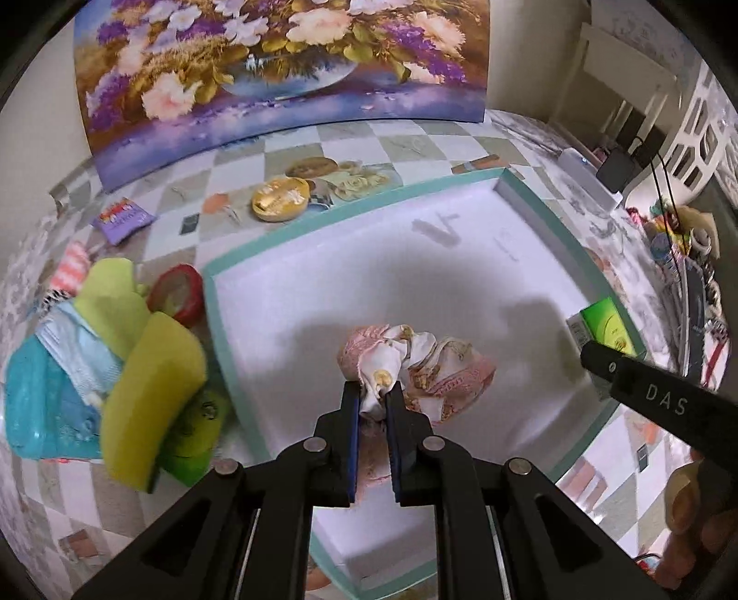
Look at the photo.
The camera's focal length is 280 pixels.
Prompt: Who is nearer to the camera, pixel (425,152) or pixel (310,401)?
Response: pixel (310,401)

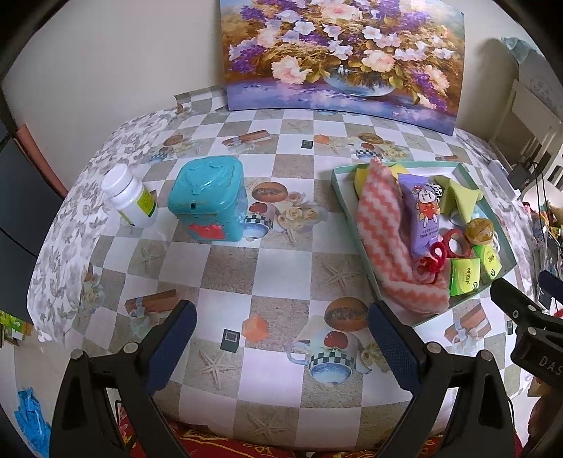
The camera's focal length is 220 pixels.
Prompt: Who is nearer to the camera, pixel (334,264) or pixel (152,98)?
Response: pixel (334,264)

